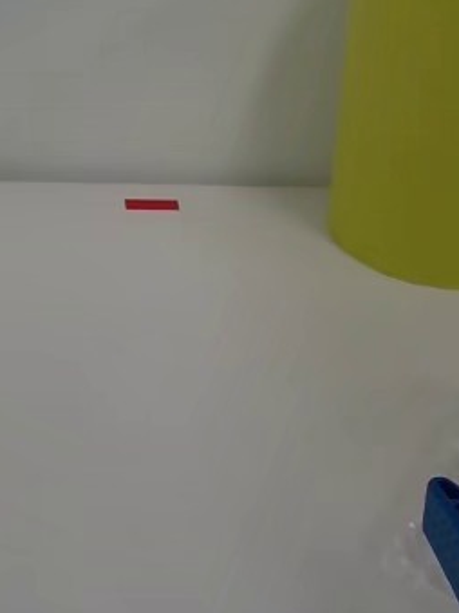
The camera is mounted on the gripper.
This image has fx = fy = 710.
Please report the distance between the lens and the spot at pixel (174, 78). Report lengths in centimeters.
Roughly 59.5cm
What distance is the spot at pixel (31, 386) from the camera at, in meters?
Roughly 0.405m
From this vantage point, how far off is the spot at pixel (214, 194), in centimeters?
Roughly 63.5cm
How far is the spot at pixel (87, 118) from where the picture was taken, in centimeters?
Roughly 60.4cm
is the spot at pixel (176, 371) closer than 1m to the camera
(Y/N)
Y
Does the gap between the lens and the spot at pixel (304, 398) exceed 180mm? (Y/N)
Y
